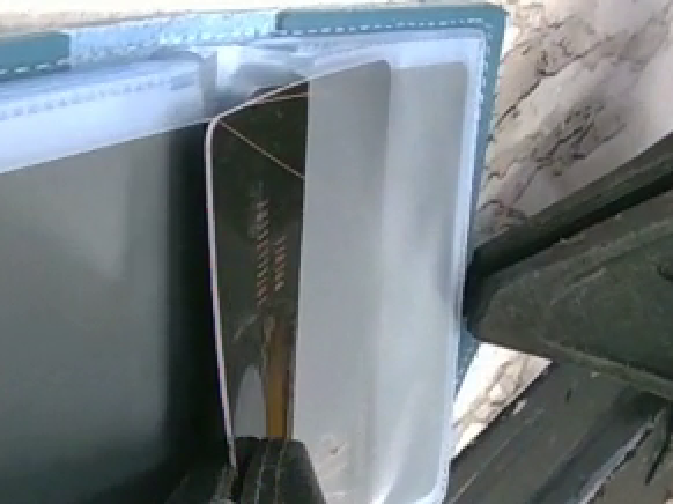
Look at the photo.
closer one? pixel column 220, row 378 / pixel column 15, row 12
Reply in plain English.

That would be pixel column 15, row 12.

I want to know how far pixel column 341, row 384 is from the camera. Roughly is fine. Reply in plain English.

Estimated at 17 cm.

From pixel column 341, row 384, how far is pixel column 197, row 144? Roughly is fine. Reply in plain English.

Roughly 6 cm.

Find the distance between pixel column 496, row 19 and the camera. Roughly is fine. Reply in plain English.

That's 18 cm.

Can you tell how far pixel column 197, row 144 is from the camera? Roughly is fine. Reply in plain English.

13 cm.

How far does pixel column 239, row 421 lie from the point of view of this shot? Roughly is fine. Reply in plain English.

About 14 cm from the camera.

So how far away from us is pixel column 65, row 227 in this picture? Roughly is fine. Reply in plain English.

Maybe 11 cm.

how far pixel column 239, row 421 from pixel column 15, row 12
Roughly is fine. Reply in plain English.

~6 cm

